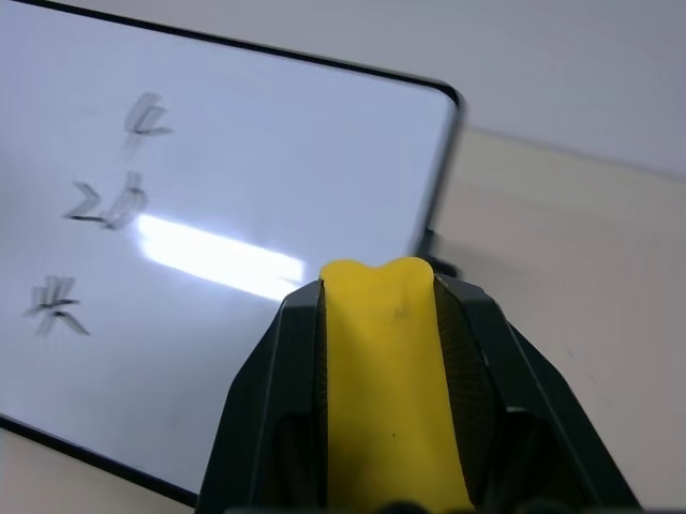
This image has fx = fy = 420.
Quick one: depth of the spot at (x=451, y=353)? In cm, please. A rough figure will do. 8
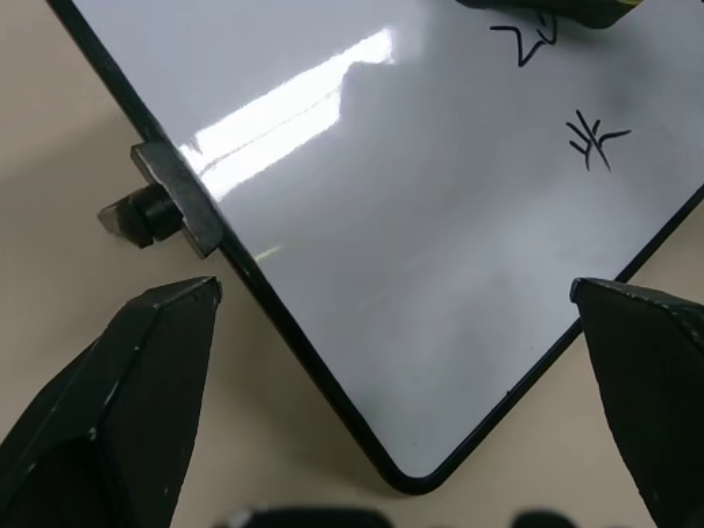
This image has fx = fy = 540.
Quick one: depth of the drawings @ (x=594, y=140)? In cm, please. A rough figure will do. 20
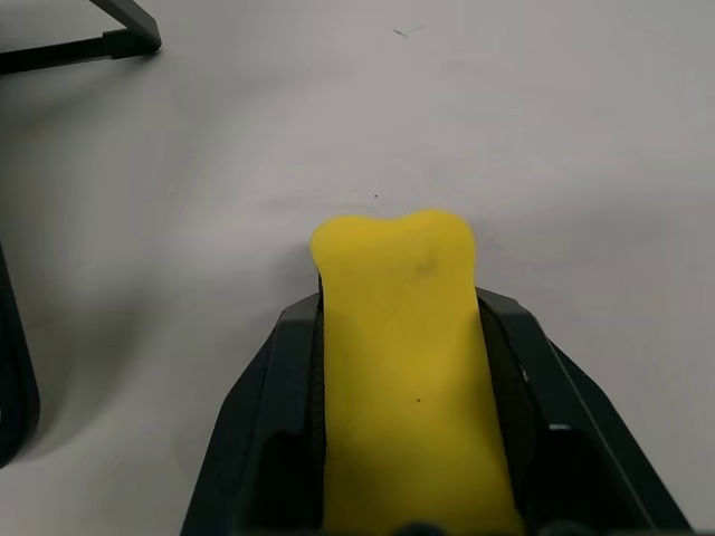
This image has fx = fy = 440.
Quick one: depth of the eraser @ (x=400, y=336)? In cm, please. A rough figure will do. 9
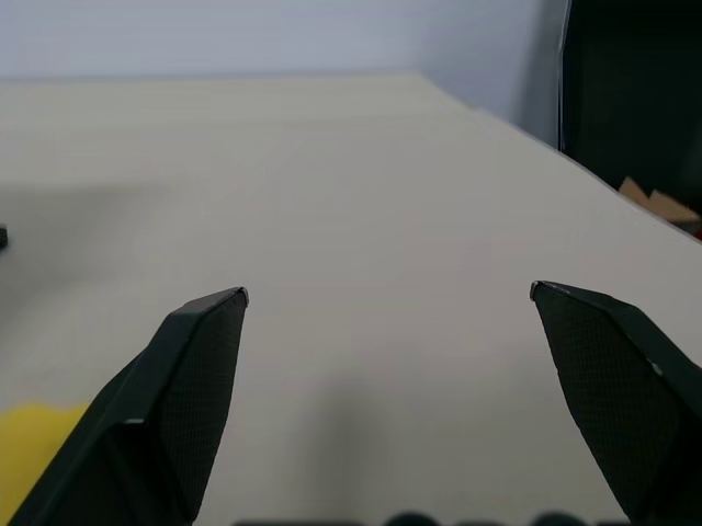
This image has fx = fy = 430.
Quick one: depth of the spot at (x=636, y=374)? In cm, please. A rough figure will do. 7
